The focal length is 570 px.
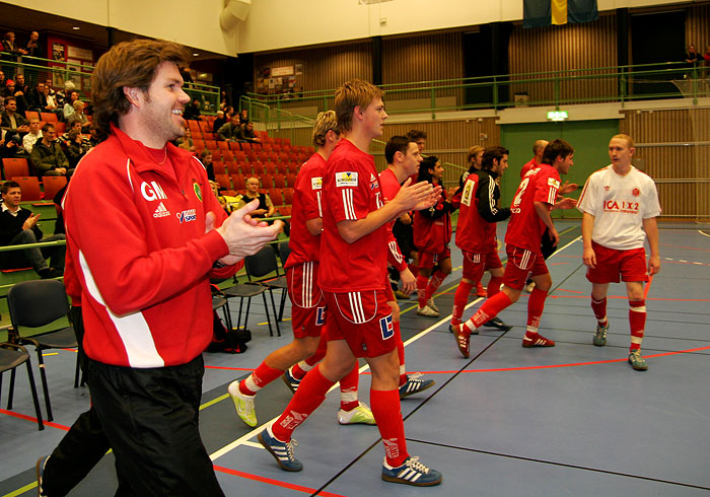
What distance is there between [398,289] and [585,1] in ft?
50.0

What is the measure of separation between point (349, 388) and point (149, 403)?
2.19 metres

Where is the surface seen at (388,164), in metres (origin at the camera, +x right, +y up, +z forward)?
(0.27, 0.66, 4.54)

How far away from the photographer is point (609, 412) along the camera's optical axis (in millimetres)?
3949

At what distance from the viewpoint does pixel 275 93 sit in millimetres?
25562

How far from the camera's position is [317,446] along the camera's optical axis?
3590 mm

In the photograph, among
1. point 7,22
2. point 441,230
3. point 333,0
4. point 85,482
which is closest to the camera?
point 85,482

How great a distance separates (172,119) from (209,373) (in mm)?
3653

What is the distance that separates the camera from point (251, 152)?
16.6 m

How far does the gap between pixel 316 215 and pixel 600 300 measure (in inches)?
123

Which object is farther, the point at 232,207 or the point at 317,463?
the point at 232,207

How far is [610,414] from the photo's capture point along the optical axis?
3.92 meters

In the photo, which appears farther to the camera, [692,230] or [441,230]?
[692,230]

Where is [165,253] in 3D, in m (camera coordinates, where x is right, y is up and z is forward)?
(-0.55, -0.01, 1.68)

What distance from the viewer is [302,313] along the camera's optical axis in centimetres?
382

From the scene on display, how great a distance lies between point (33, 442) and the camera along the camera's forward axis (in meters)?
3.78

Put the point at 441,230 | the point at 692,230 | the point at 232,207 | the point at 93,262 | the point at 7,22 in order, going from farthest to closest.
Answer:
the point at 7,22 → the point at 692,230 → the point at 232,207 → the point at 441,230 → the point at 93,262

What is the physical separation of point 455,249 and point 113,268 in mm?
12227

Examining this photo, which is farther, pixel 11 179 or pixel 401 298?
pixel 11 179

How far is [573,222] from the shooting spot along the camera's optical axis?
1920cm

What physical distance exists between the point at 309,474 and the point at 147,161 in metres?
2.12

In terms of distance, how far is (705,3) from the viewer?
19.8 metres

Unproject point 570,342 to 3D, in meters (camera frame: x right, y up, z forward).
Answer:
(2.14, -0.93, 5.69)
